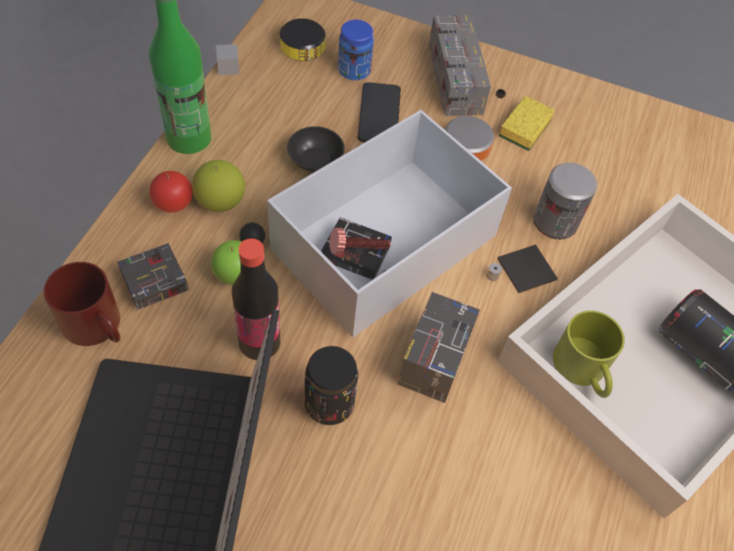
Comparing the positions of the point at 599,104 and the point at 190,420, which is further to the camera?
the point at 599,104

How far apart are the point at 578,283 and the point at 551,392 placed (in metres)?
0.170

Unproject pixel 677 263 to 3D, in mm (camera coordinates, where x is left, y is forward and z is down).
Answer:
(-496, 1271, -20)

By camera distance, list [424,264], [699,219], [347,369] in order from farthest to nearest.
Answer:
[699,219], [424,264], [347,369]

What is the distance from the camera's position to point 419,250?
3.630 ft

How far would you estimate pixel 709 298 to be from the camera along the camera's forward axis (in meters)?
1.137

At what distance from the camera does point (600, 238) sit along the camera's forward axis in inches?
50.87

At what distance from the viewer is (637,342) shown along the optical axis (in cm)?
118.4

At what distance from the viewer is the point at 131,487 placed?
3.298 ft

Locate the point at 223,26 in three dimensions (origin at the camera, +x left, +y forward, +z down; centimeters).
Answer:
(46.9, 260.2, -81.4)

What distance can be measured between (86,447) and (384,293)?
1.461 ft

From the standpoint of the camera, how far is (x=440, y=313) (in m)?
1.100

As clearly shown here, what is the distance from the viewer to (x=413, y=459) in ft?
3.491

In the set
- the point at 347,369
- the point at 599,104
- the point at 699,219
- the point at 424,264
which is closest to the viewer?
the point at 347,369

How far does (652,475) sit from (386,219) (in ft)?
1.795

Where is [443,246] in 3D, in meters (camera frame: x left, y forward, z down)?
(-0.111, 1.155, -0.042)

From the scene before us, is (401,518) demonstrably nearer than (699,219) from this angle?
Yes

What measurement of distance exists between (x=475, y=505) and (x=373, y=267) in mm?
372

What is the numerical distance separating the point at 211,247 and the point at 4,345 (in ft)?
1.063

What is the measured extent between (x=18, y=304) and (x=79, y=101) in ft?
2.323

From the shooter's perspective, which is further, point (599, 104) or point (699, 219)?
point (599, 104)

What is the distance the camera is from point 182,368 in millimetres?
1101

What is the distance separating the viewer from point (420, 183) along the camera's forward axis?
52.23 inches
